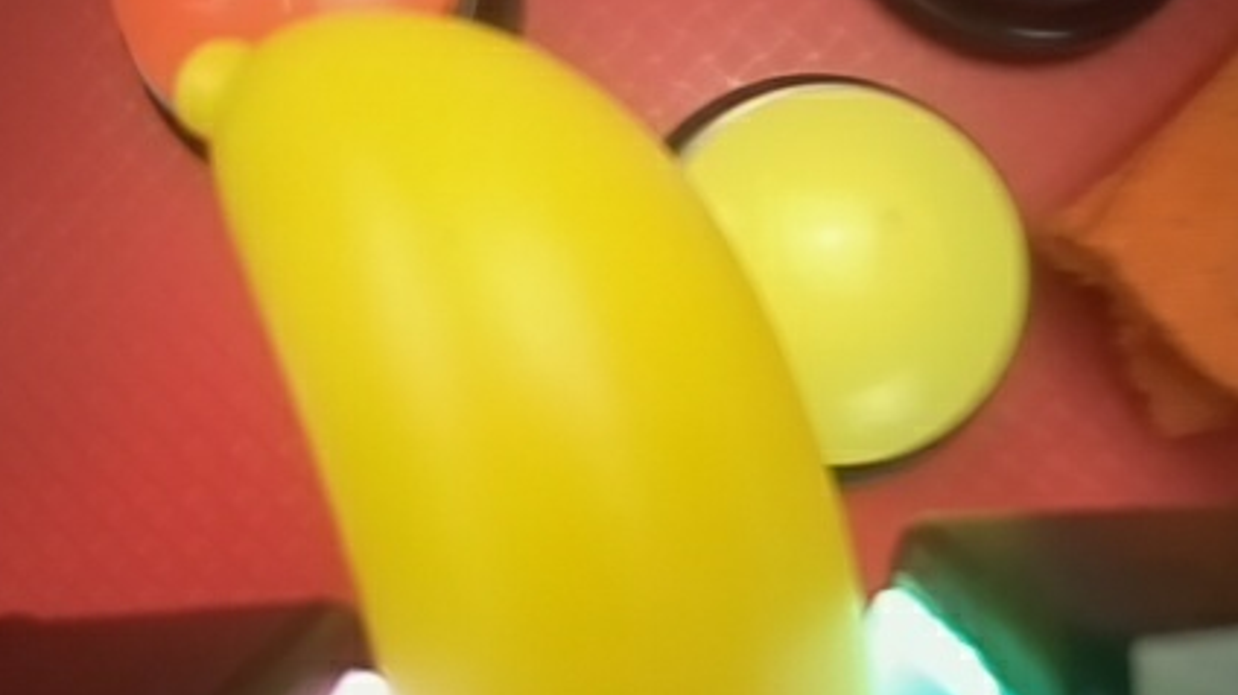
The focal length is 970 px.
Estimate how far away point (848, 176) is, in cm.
17.8
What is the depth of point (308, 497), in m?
0.210
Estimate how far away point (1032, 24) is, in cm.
19.7
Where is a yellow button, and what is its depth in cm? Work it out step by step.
Pixel: (871, 267)
Endpoints: (797, 80), (964, 421)
Apparent size = sqrt((964 - 797)**2 + (421 - 80)**2) = 380 px
True size ~ 7.2 cm
Depth = focal length * true size / apparent size = 970 * 7.2 / 380 = 18.4 cm
